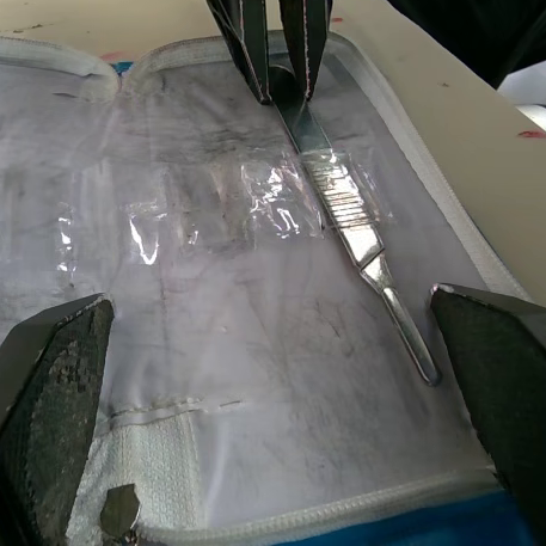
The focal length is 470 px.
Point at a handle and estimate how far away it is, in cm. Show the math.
Position in the image: (411, 336)
Edges: (385, 287), (435, 383)
Span in pixels = sqrt((435 - 385)^2 + (383 - 287)^2) = 108 px
True span ≈ 2.3 cm
Distance from the camera = focal length * true span / span in pixels = 470 * 2.3 / 108 = 10.0 cm
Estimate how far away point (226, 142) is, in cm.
14.1
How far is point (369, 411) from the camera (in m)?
0.088
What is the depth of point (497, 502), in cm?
7.8
